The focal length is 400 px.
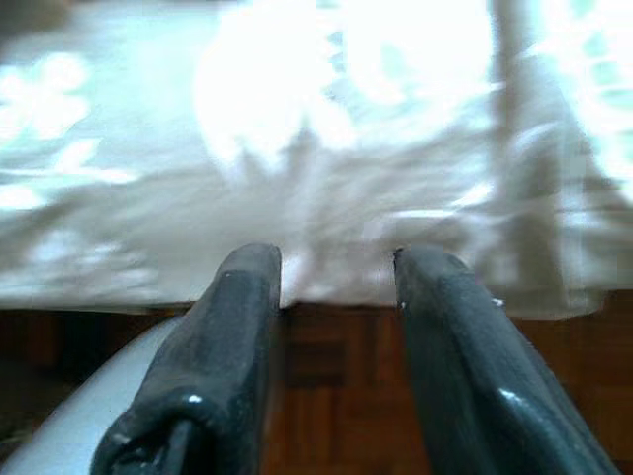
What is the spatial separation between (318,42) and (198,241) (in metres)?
0.146

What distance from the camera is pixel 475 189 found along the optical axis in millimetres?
264

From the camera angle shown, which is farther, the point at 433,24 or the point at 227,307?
the point at 433,24

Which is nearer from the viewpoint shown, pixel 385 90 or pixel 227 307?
pixel 227 307

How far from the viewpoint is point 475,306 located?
0.217 feet

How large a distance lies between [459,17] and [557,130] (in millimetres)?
99

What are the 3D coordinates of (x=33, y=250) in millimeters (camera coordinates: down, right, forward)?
(11, -177, 246)

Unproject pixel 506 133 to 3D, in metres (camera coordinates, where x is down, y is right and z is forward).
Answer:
(-0.065, 0.124, 0.254)

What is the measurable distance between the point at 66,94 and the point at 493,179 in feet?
0.865

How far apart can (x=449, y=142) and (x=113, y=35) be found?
209 millimetres

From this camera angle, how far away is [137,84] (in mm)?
221

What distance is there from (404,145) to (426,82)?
4.1cm

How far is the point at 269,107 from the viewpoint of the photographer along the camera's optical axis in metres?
0.236

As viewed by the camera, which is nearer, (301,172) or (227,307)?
(227,307)

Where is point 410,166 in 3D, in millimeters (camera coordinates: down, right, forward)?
(-44, 63, 258)

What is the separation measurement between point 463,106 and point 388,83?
0.050 meters

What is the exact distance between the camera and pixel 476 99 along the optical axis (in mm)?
248

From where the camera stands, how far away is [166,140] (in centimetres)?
22.9

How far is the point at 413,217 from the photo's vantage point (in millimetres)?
267

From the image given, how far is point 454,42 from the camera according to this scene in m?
0.245

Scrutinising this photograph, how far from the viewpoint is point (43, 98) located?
213mm
